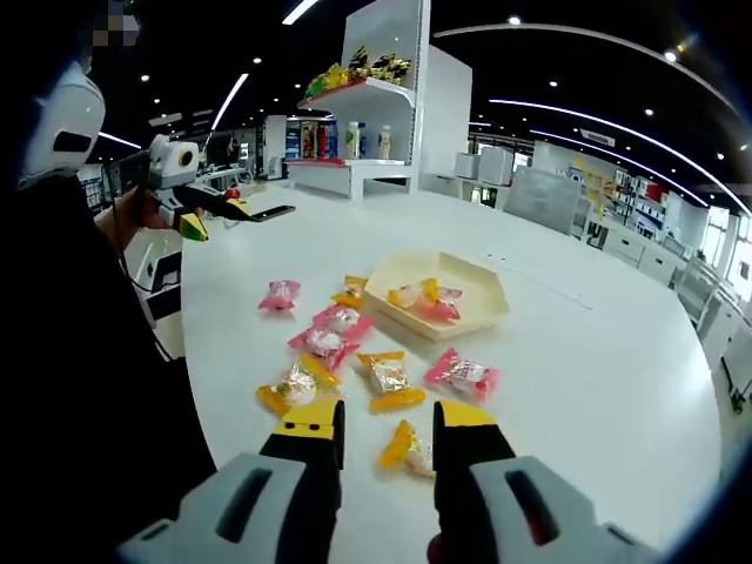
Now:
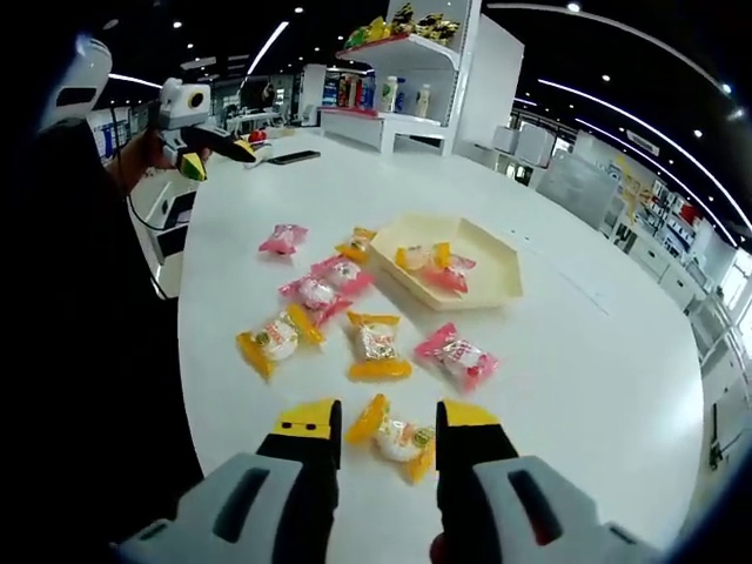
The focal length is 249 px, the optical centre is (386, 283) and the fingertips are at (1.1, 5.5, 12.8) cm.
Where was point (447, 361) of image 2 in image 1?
[454, 381]
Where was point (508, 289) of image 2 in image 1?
[496, 309]
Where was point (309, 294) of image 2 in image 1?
[318, 343]
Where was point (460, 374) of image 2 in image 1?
[469, 389]
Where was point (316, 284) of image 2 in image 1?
[323, 334]
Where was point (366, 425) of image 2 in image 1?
[396, 448]
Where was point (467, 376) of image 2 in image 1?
[476, 390]
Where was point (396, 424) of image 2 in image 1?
[422, 442]
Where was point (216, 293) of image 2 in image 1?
[225, 351]
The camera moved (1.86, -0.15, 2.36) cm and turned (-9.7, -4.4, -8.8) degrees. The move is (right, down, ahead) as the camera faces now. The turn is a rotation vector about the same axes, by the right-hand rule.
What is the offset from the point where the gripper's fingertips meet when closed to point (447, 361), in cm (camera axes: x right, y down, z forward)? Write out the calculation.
Match in image 1: (454, 381)
Lens distortion: too large to triangulate
Depth by eye ≈ 20.6 cm
Right of the camera ≈ 5.3 cm
Down from the camera ≈ 6.8 cm
Offset = (right, down, depth) − fingertips = (5.3, 6.8, 20.6) − (1.1, 5.5, 12.8) = (4.2, 1.3, 7.8) cm
Between the fingers? no
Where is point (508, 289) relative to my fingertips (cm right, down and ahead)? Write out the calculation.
Match in image 1: (496, 309)
Lens distortion: small
Corrected for the turn = (496, 309) rotated by (9.7, 4.4, 8.8) degrees = (516, 286)
Shift in x = 516 − 508 = 8 px, too small to triangulate
Depth by eye ≈ 29.4 cm
Right of the camera ≈ 15.7 cm
Down from the camera ≈ 0.8 cm
Offset = (right, down, depth) − fingertips = (15.7, 0.8, 29.4) − (1.1, 5.5, 12.8) = (14.6, -4.7, 16.6) cm
Between the fingers? no
